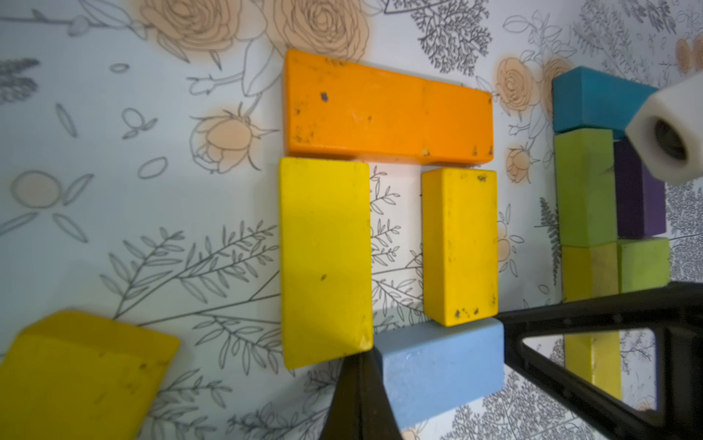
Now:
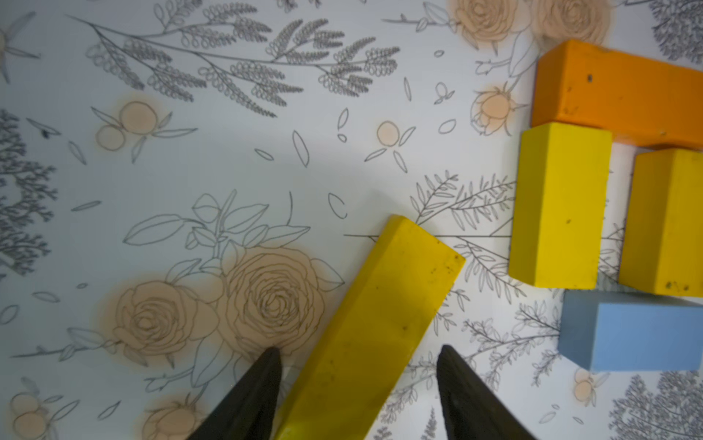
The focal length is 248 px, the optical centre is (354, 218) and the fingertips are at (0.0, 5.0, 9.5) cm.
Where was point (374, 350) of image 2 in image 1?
out of view
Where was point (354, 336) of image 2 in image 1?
out of view
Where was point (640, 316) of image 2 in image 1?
[431, 357]
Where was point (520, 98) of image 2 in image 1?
[266, 122]
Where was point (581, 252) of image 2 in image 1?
[348, 307]
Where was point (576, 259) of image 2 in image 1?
[343, 317]
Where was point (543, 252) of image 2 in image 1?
[294, 321]
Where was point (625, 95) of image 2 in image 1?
[375, 114]
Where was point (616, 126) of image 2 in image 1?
[371, 150]
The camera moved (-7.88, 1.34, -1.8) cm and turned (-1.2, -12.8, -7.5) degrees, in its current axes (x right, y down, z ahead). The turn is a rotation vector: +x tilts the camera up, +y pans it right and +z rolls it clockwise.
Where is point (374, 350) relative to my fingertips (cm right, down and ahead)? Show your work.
In image 1: out of view, so can't triangulate
Depth by eye ~ 8.9 cm
Right of the camera ~ 0.7 cm
Down from the camera ~ 4.4 cm
Offset = (right, down, depth) - fingertips = (0.7, 4.4, 8.9) - (0.0, 5.0, 9.5) = (0.7, -0.6, -0.6) cm
Between the fingers? yes
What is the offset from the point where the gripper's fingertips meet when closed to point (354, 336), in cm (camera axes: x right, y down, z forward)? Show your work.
In image 1: out of view, so can't triangulate
Depth by eye ~ 8.7 cm
Right of the camera ~ 0.0 cm
Down from the camera ~ 3.9 cm
Offset = (right, down, depth) - fingertips = (0.0, 3.9, 8.7) - (0.0, 5.0, 9.5) = (0.0, -1.1, -0.8) cm
Between the fingers? maybe
